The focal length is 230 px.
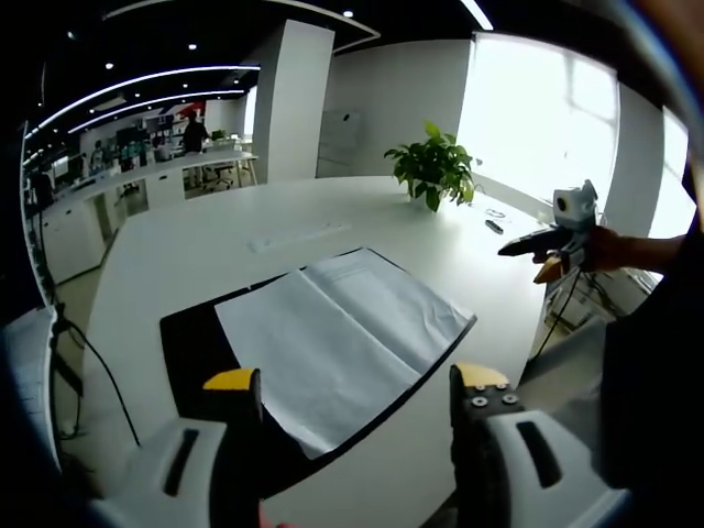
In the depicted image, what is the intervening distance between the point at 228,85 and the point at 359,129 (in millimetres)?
5096

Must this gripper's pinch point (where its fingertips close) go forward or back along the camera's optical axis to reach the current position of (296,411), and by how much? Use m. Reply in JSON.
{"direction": "forward", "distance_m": 0.106}

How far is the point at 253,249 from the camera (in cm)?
51.2

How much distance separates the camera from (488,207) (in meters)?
1.278

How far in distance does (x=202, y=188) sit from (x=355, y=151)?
108.58 inches

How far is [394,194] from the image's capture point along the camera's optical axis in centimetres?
109.9

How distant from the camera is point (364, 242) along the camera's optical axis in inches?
23.67

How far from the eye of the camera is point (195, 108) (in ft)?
14.099

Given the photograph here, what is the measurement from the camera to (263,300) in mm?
369

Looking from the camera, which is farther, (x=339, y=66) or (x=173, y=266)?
(x=339, y=66)

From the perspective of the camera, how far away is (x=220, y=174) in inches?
136.77

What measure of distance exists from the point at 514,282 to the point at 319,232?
56.2 cm

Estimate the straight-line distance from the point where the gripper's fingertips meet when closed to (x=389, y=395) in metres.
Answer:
0.174

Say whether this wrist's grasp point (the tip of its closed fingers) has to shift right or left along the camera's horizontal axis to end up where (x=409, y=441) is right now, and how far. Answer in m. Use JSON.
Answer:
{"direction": "right", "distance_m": 0.059}

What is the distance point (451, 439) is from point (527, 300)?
1.398 ft

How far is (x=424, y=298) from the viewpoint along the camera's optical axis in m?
0.413

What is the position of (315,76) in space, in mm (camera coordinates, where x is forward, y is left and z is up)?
(2159, 494, 2339)

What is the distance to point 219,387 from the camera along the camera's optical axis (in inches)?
2.98

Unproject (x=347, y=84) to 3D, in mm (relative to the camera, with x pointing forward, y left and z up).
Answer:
(2776, 120, 2765)

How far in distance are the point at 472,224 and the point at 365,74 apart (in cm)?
306.3

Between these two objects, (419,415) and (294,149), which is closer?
(419,415)

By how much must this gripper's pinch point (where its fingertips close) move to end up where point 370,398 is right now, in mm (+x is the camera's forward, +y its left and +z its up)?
(130, -15, -103)

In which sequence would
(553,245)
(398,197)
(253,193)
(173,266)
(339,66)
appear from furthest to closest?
(339,66)
(398,197)
(253,193)
(173,266)
(553,245)

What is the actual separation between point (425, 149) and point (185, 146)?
4303mm

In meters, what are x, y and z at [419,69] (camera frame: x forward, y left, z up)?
(2.020, -0.797, 2.390)

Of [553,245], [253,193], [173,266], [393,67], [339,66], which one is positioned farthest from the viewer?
[339,66]

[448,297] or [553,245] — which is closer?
[553,245]
